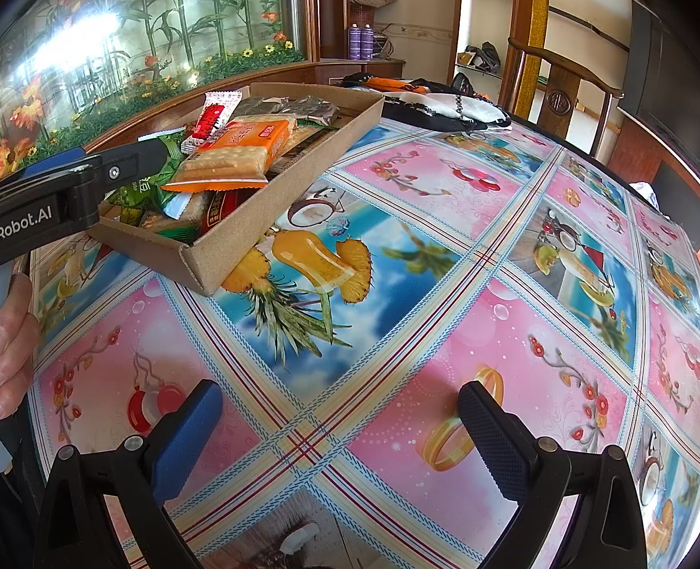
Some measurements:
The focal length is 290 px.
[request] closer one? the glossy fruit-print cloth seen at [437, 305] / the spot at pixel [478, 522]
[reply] The spot at pixel [478, 522]
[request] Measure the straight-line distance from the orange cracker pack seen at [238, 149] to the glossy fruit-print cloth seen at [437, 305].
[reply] 152 mm
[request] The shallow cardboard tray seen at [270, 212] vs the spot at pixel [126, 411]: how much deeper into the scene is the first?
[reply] 71 mm
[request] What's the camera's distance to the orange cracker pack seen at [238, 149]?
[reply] 157 mm
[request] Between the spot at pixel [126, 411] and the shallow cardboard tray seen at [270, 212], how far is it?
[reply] 141 mm
